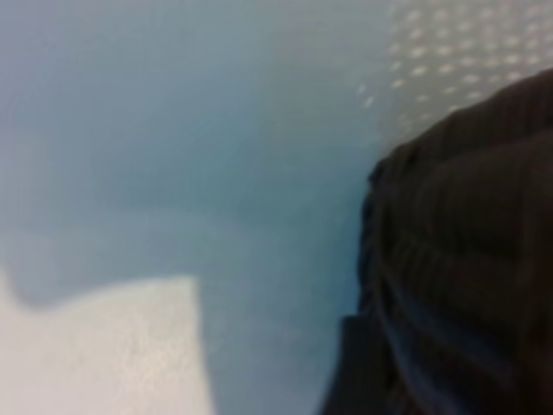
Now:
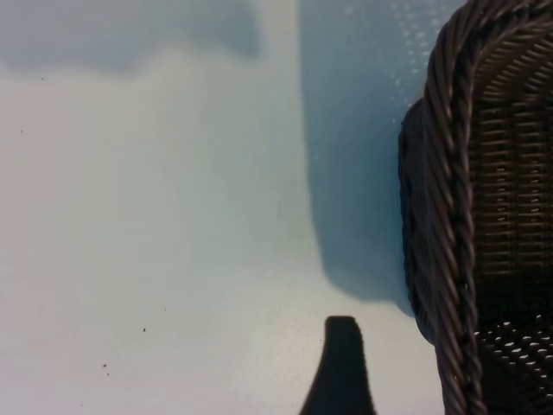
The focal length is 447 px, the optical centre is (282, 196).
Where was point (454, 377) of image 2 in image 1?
out of view
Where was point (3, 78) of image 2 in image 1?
out of view
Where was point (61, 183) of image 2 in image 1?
out of view
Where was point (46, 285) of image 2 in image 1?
out of view
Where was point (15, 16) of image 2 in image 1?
out of view
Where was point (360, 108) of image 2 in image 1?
[359, 100]
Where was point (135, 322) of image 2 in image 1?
out of view
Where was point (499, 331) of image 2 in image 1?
out of view
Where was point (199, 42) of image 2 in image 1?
out of view
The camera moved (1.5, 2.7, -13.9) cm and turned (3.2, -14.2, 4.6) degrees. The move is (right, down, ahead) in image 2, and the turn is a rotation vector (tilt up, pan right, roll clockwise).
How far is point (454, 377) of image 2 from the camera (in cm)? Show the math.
Match in image 1: out of view, so can't triangulate
Depth by eye ≈ 20.7 cm
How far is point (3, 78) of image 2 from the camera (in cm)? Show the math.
Match in image 1: out of view, so can't triangulate
Depth by eye ≈ 24.6 cm
